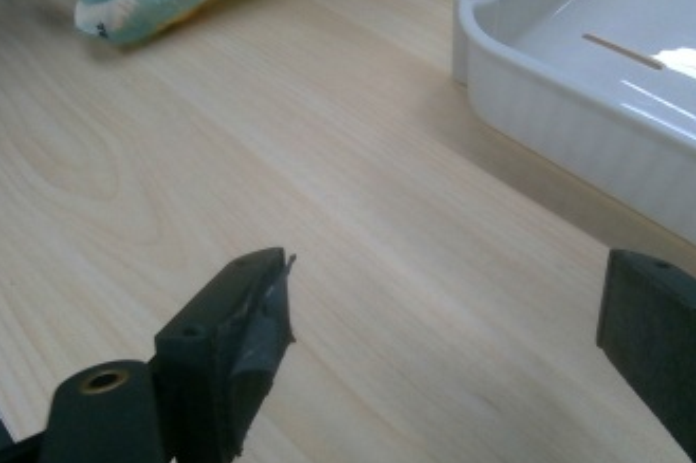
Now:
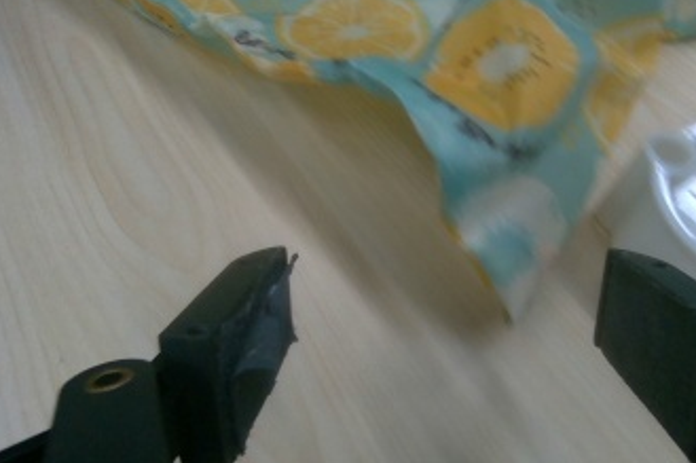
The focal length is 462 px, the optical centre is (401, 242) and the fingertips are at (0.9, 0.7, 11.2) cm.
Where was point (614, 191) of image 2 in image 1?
[455, 47]
